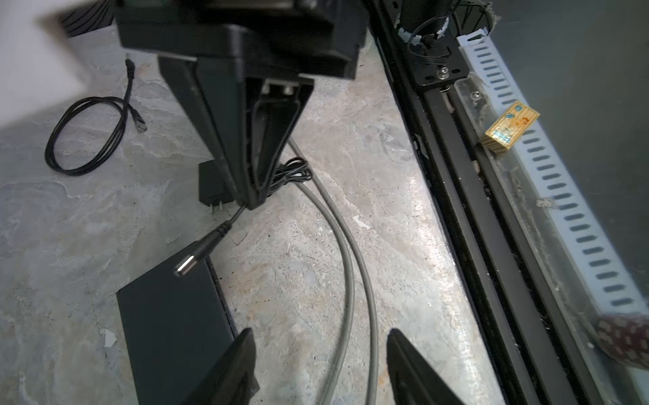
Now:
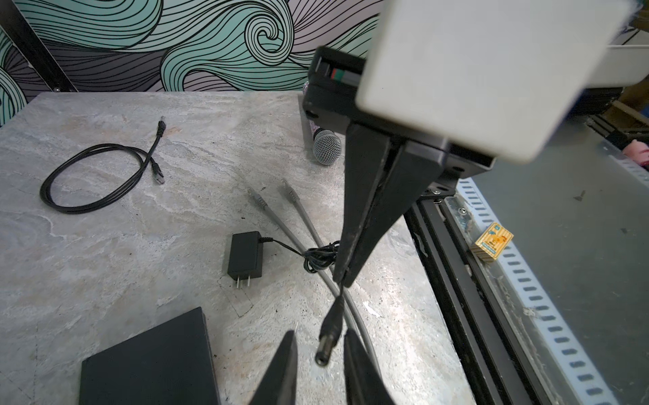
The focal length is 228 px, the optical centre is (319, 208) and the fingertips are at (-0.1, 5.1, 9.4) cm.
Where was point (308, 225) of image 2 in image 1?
[293, 147]
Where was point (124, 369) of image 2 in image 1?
[147, 295]
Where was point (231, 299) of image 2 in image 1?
[227, 231]
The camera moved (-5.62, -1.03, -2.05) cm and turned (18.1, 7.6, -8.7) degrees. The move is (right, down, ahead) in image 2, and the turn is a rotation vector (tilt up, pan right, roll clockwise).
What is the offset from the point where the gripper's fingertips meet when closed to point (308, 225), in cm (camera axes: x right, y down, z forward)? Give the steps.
Match in image 1: (293, 147)
Lens distortion: small
With the camera's turn undone = (293, 147) rotated by (-18.1, -7.6, 8.7) degrees = (267, 214)
Shift in x = 267 − 308 = -41 px
Pixels from centre = 267 − 319 = -52 px
Depth = (focal length × move right − pixels from centre × move ahead) / shift = (228 × (-5.62) − (-52) × (-2.05)) / (-41) = (-1281.36 − 106.6) / (-41) = -1387.96 / (-41) = 33.9 cm
Right of the camera = (x − centre x) × depth / focal length = (308 − 319) × 33.9 / 228 = -1.6 cm
Down from the camera = (y − centre y) × depth / focal length = (225 − 208) × 33.9 / 228 = 2.5 cm
Offset = (right, down, depth) − fingertips = (-1.6, 2.5, 33.9) − (-0.1, 5.1, 9.4) = (-1.5, -2.6, 24.5) cm
Between the fingers? no
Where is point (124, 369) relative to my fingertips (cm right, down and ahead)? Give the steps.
Match in image 1: (147, 295)
Lens distortion: small
With the camera's turn undone = (147, 295) rotated by (-18.1, -7.6, 8.7) degrees = (29, 371)
Shift in x = 29 − 124 = -95 px
Pixels from centre = 29 − 319 = -290 px
Depth = (focal length × move right − pixels from centre × move ahead) / shift = (228 × (-5.62) − (-290) × (-2.05)) / (-95) = (-1281.36 − 594.5) / (-95) = -1875.86 / (-95) = 19.7 cm
Right of the camera ≈ -16.9 cm
Down from the camera ≈ 13.1 cm
Offset = (right, down, depth) − fingertips = (-16.9, 13.1, 19.7) − (-0.1, 5.1, 9.4) = (-16.8, 8.0, 10.3) cm
Between the fingers? no
